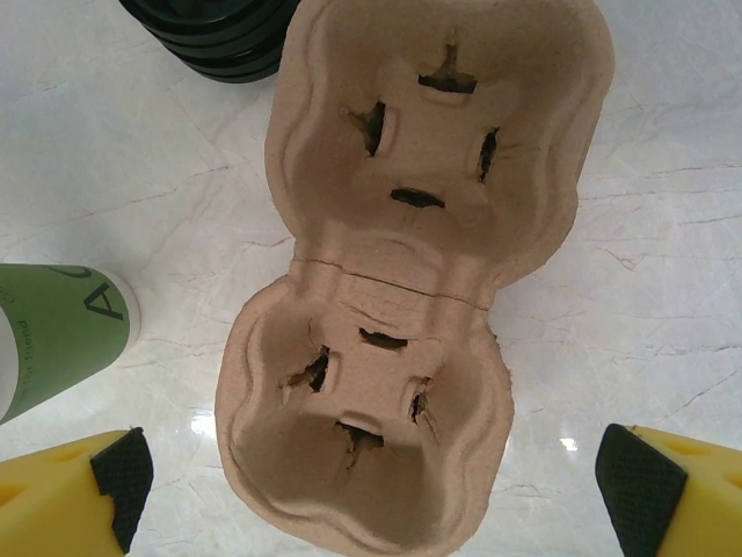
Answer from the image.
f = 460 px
With the photo rotated by two full turns, is the olive-green paper cup at column 58, row 337 to the left or right of the brown pulp two-hole cup carrier at column 394, row 232?
Left
To decrease the gap between the brown pulp two-hole cup carrier at column 394, row 232 and the olive-green paper cup at column 58, row 337 by moving only the brown pulp two-hole cup carrier at column 394, row 232, do I sweep it left or right in the image?
Left
